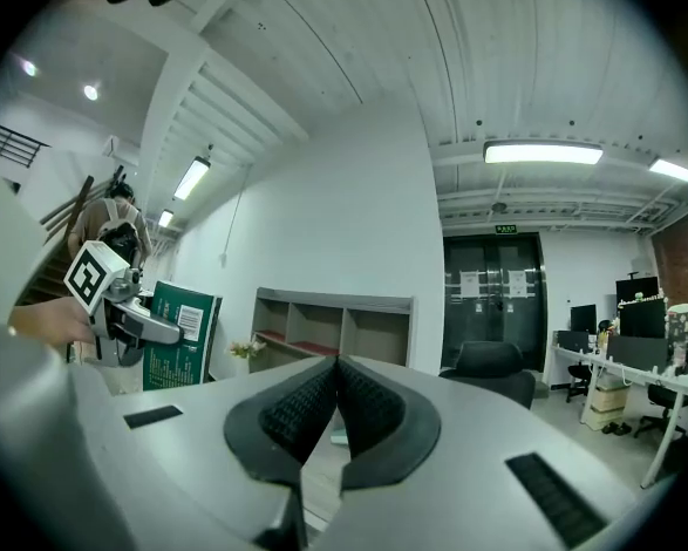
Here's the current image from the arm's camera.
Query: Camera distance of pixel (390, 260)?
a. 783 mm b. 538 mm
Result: a. 783 mm
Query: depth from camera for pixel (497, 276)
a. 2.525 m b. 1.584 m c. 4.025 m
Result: a. 2.525 m
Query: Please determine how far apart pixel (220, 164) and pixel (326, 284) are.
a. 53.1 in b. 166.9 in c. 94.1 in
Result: c. 94.1 in
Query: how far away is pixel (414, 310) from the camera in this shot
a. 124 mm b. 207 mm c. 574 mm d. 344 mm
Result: c. 574 mm
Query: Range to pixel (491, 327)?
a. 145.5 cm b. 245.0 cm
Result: b. 245.0 cm
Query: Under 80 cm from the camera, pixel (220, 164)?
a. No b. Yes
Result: a. No
